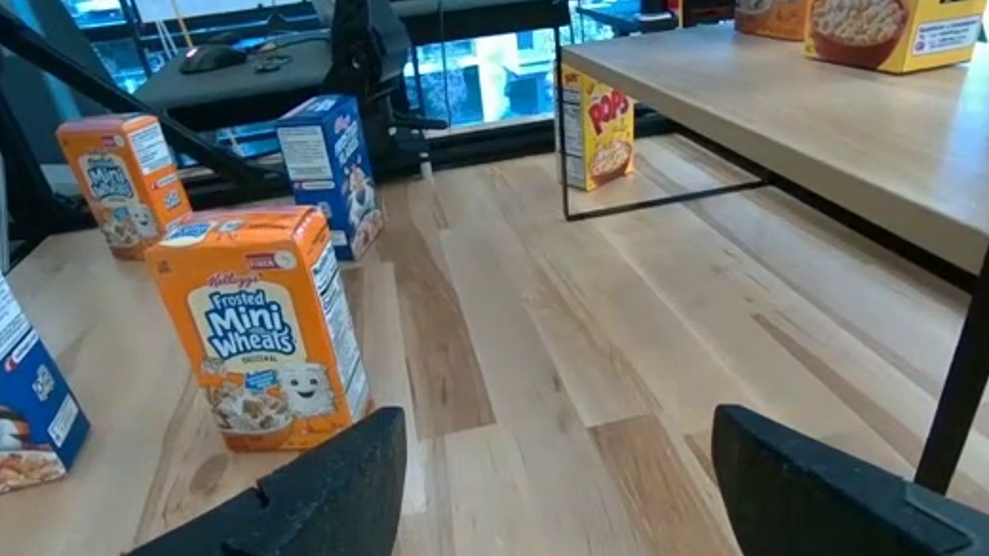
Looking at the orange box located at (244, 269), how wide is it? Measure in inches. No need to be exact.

3 inches

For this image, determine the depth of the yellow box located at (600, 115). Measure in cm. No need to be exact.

58 centimetres

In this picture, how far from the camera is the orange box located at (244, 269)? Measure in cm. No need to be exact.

28 centimetres

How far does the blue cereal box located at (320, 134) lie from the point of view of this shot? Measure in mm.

473 millimetres

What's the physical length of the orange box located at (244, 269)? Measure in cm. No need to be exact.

13 centimetres

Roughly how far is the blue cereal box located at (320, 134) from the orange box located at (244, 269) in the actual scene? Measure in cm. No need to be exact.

23 centimetres

